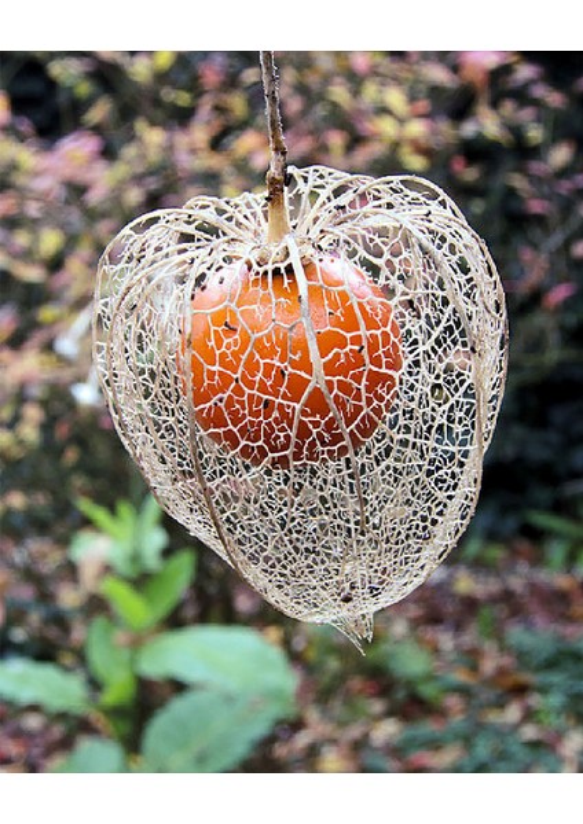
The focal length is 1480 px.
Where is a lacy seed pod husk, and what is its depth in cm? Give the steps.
Position in the image: (308, 381)
Endpoints: (242, 195), (387, 603)
Apparent size = √((387 − 242)² + (603 − 195)²) = 433 px
Physical size ≈ 4.6 cm
Distance from the camera = focal length × physical size / apparent size = 1480 × 4.6 / 433 = 15.7 cm
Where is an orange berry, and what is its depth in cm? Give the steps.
Position in the image: (293, 360)
Endpoints: (183, 368), (400, 352)
Apparent size = √((400 − 183)² + (368 − 352)²) = 218 px
Physical size ≈ 2.2 cm
Distance from the camera = focal length × physical size / apparent size = 1480 × 2.2 / 218 = 14.9 cm
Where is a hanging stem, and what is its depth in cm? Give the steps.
Position in the image: (277, 155)
Endpoints: (270, 52), (278, 242)
Apparent size = √((278 − 270)² + (242 − 52)²) = 190 px
Physical size ≈ 1.9 cm
Distance from the camera = focal length × physical size / apparent size = 1480 × 1.9 / 190 = 14.8 cm
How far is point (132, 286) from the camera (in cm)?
15.8
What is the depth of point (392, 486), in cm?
16.0
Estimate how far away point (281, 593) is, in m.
0.16
